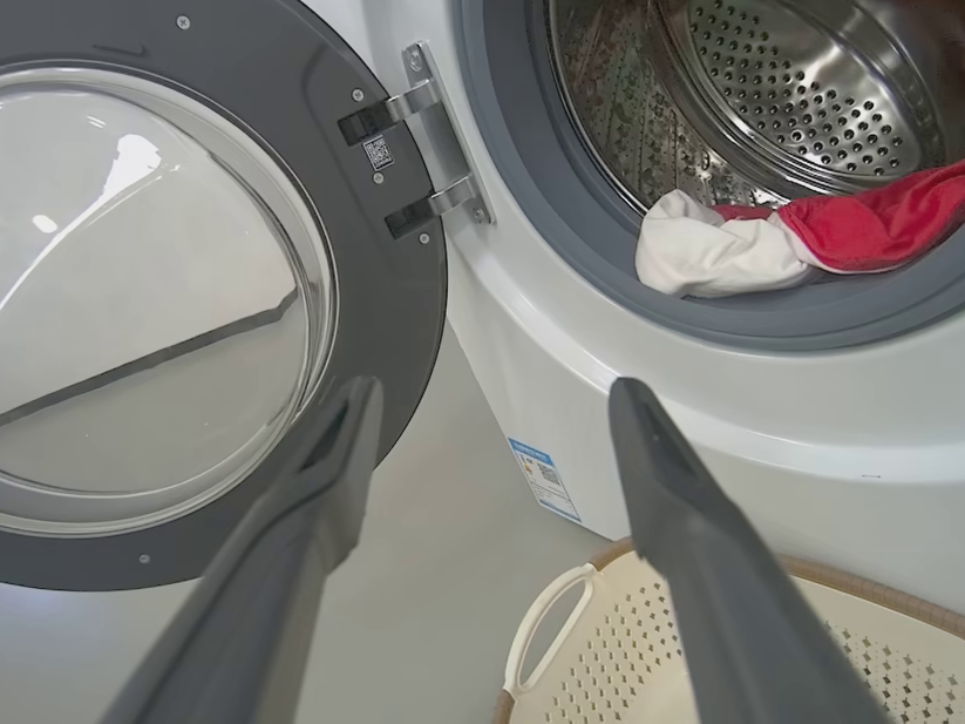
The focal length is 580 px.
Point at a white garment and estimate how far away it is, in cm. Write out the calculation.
Position in the image: (708, 256)
Edges: (640, 234), (810, 276)
Apparent size = sqrt((810 - 640)^2 + (276 - 234)^2) = 175 px
Physical size: about 10.2 cm
Depth = focal length * physical size / apparent size = 580 * 10.2 / 175 = 33.8 cm
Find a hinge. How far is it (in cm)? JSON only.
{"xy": [416, 106], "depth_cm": 39.9}
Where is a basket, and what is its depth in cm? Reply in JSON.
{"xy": [949, 675], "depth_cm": 30.9}
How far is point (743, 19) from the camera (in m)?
0.531
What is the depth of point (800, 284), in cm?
33.0
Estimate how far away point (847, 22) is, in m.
0.478
